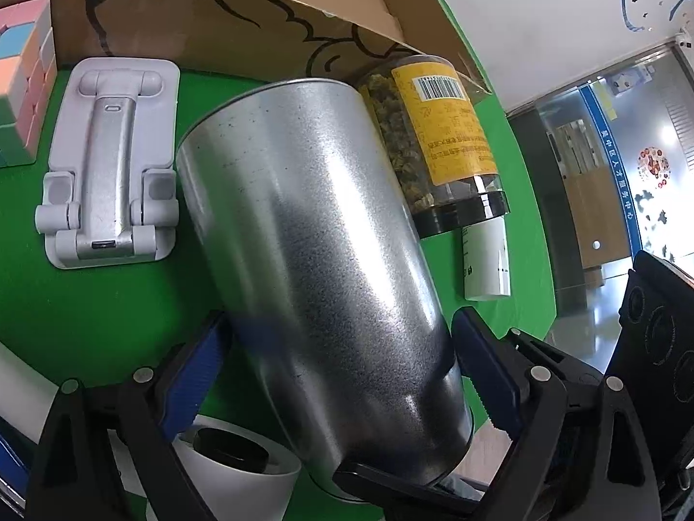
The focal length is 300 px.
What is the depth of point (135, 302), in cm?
10.8
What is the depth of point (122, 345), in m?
0.10
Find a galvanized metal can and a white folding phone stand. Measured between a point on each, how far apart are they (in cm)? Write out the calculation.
Galvanized metal can: pixel (317, 250), depth ≈ 8.6 cm
White folding phone stand: pixel (113, 168), depth ≈ 9.8 cm
Difference in the image plane ≈ 9.4 cm
Depth difference = 9.8 - 8.6 = 1.2 cm
Distance = sqrt(difference in the image plane^2 + depth difference^2) = sqrt(9.4^2 + 1.2^2) = 9.5 cm
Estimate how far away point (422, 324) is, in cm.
9.4
